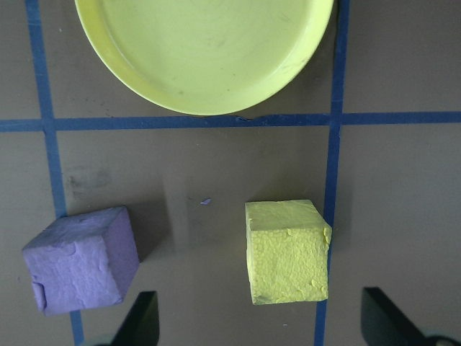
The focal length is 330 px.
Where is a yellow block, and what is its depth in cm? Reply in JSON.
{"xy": [287, 251], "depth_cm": 24.2}
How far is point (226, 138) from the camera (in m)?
0.280
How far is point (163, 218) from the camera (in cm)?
29.6
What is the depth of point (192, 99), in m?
0.262
